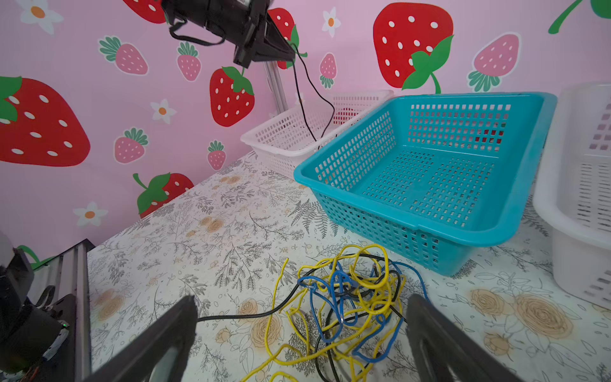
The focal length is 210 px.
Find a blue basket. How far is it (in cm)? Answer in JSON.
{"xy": [423, 178], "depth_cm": 40.5}
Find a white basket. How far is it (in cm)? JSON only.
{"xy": [281, 141], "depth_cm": 63.3}
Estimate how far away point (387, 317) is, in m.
0.237
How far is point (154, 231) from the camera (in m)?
0.505
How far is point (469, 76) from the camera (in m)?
0.446
